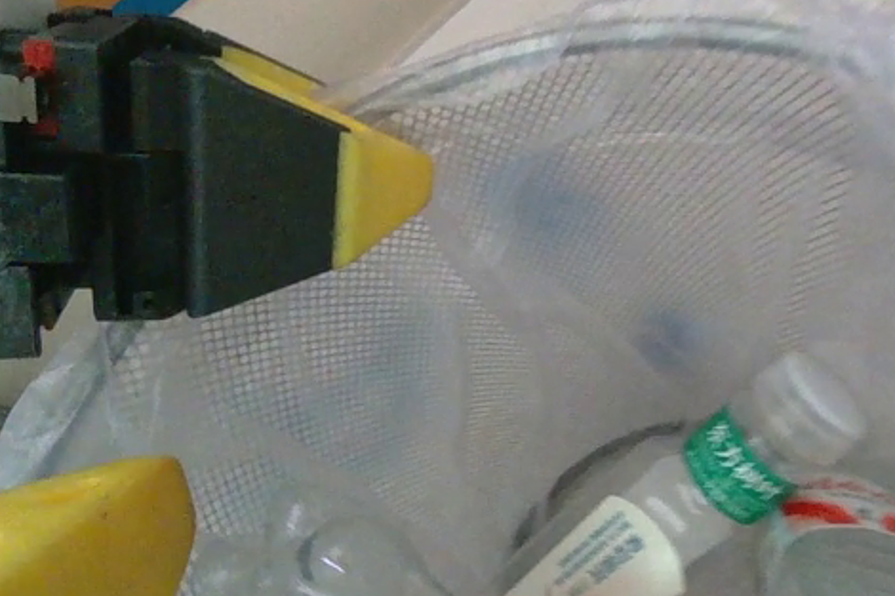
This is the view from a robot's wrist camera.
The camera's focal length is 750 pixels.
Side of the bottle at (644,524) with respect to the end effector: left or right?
Right

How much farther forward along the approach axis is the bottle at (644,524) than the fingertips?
About 136 mm

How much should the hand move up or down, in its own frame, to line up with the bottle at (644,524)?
Down 156 mm

